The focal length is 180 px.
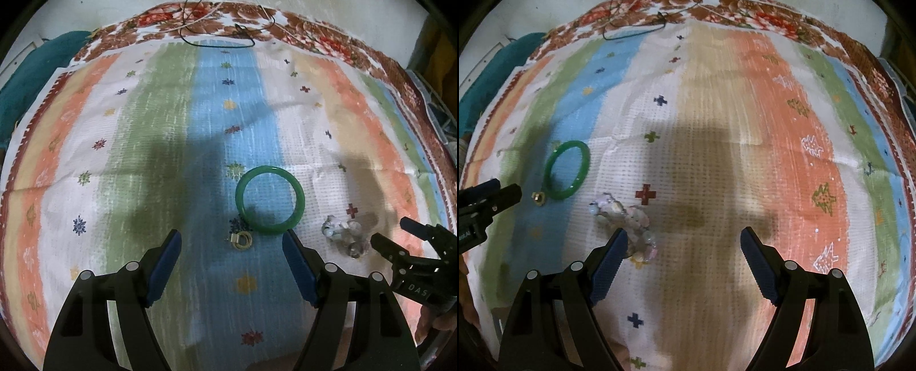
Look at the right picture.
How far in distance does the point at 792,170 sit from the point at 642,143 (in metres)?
0.161

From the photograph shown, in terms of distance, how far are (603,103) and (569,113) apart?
64 mm

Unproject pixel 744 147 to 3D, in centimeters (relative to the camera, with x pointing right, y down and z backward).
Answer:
(6.0, -4.0, -17.2)

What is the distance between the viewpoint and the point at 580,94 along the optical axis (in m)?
0.223

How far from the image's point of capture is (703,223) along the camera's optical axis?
0.146 meters

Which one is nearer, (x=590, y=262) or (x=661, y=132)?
(x=590, y=262)

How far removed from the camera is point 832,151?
0.575ft

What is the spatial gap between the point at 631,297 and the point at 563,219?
10.8 centimetres

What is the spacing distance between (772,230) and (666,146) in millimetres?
129

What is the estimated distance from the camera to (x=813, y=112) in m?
0.201

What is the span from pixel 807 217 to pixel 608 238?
0.193m

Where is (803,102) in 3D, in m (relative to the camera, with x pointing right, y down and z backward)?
(0.181, -0.132, -0.207)

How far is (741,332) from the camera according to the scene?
110mm

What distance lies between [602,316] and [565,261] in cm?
6.6

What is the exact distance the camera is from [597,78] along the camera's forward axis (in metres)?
0.236

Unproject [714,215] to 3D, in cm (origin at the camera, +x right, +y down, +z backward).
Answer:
(2.4, 2.5, -14.9)

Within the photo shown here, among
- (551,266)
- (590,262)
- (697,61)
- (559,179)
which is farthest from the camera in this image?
(697,61)

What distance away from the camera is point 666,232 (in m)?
0.144

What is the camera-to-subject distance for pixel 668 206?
0.500ft

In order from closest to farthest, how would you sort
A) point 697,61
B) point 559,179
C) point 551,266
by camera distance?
1. point 551,266
2. point 559,179
3. point 697,61

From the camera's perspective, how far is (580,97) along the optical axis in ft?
0.720

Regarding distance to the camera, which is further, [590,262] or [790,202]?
[790,202]

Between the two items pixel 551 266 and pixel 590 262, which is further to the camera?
pixel 551 266
